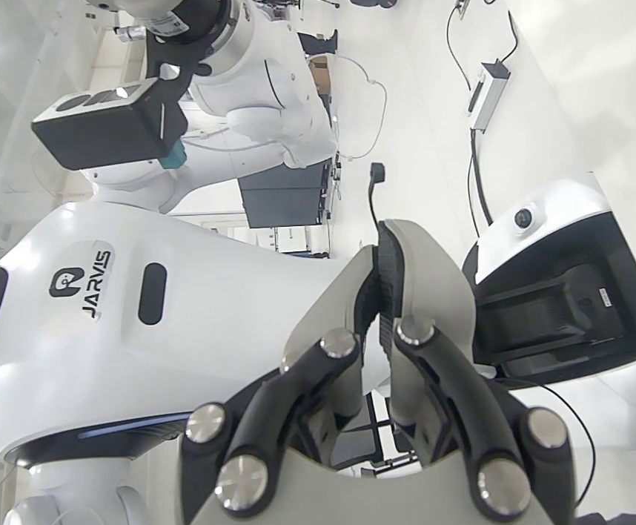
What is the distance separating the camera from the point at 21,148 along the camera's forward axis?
4.555 meters

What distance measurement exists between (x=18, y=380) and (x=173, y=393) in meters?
0.145

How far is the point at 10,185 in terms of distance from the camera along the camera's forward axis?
4.457m

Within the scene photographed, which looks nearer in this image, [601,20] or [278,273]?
[601,20]

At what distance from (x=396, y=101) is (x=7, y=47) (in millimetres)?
4822

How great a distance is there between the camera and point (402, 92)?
7.837 ft

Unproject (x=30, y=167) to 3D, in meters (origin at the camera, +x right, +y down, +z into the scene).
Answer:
(-3.551, -1.176, 4.673)

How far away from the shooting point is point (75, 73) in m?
5.223

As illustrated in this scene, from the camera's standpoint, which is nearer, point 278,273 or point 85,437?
point 85,437

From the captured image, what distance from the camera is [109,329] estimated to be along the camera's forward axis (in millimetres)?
378

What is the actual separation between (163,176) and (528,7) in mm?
505

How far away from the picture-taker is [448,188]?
1794 mm

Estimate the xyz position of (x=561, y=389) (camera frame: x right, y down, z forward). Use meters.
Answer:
(0.517, 0.269, 0.684)

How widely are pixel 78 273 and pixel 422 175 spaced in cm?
202.3

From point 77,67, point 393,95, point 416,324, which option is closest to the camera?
point 416,324

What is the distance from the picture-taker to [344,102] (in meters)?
4.000

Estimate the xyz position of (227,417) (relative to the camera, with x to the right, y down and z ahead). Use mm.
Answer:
(-18, 33, 79)

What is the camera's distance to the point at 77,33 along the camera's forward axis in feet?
16.958

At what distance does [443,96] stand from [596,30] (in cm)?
177.1

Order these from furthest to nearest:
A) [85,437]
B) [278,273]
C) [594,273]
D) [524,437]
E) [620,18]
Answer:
[594,273], [278,273], [85,437], [620,18], [524,437]

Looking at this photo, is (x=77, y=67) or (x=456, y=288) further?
(x=77, y=67)

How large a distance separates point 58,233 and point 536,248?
2.856 feet

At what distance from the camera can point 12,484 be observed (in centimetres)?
401.7
